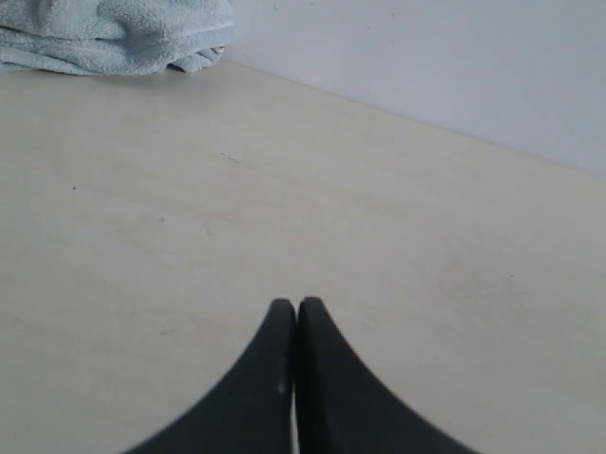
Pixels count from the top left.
Q1. Give me the depth of the towel at column 115, row 34. [centimeters]
A1. About 51 cm from the camera.

Q2. How far into the scene is the spot at column 20, row 237, counting from the camera in centimeters?
A2. The spot at column 20, row 237 sits about 33 cm away.

Q3. Guess how far the spot at column 437, row 323 is from the lens. [centimeters]
A3. Depth: 37 cm.

